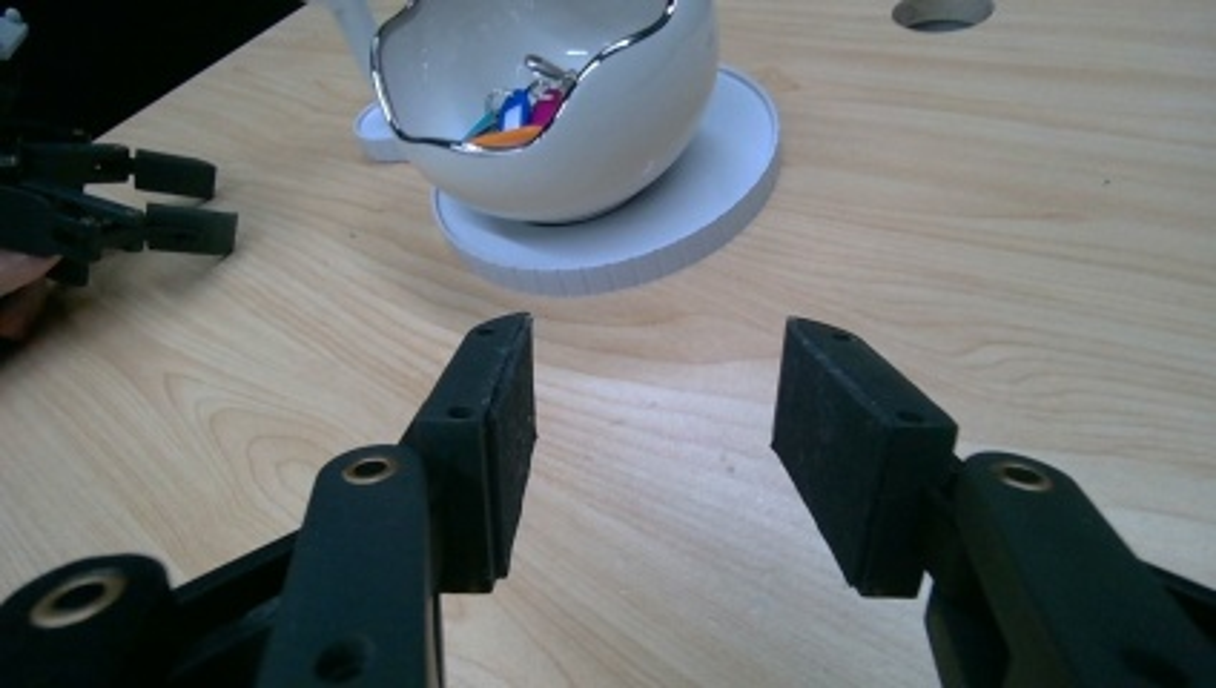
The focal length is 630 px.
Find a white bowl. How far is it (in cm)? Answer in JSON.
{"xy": [635, 47], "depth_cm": 19.7}
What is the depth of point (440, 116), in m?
0.280
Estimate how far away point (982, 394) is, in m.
0.194
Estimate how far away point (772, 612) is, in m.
0.169
